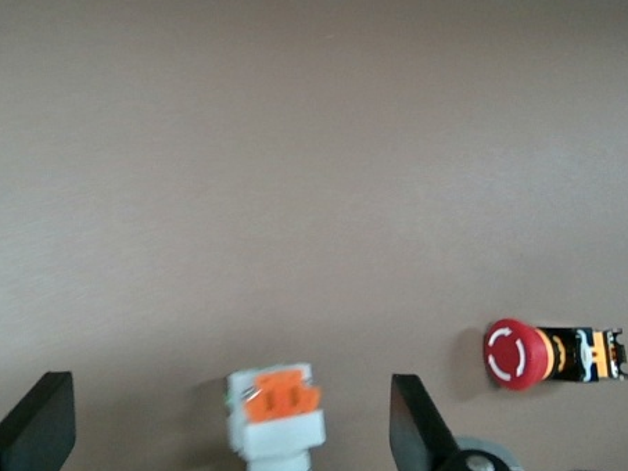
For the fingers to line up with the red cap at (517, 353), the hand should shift 14.7 cm right.
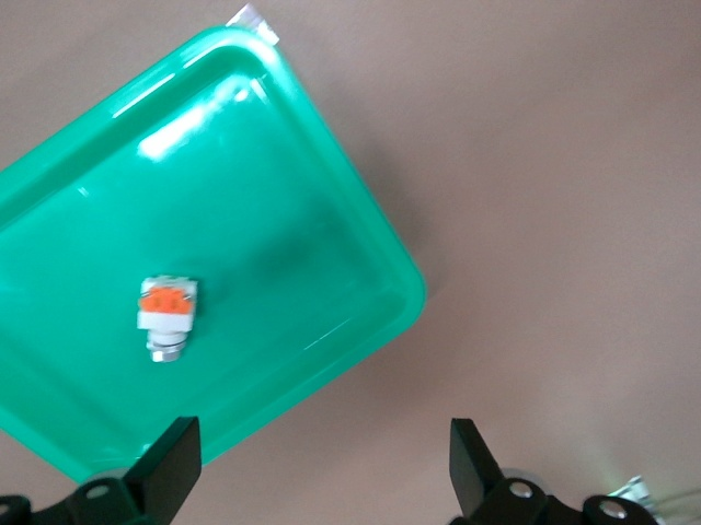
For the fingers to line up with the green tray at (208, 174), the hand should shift 9.9 cm left.
